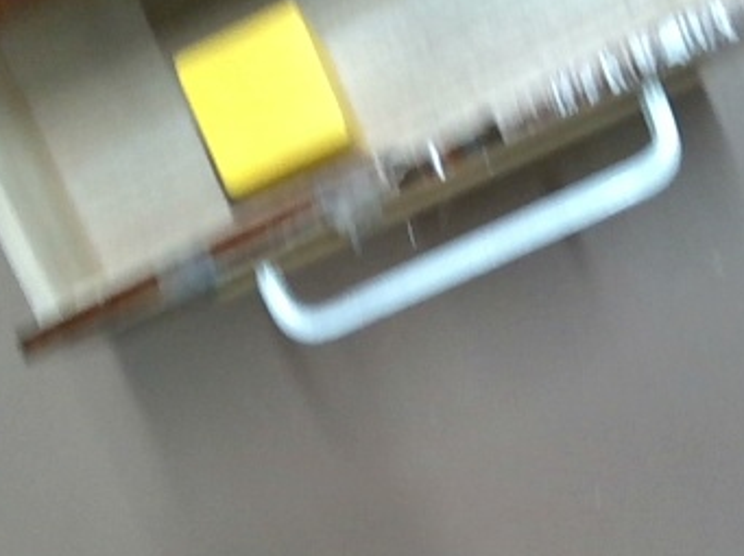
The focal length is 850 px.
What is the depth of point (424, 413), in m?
0.477
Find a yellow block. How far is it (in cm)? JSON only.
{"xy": [265, 101], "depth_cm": 29.5}
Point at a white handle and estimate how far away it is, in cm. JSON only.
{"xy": [633, 179], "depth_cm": 30.6}
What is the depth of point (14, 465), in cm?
49.9
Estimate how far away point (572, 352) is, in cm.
46.7
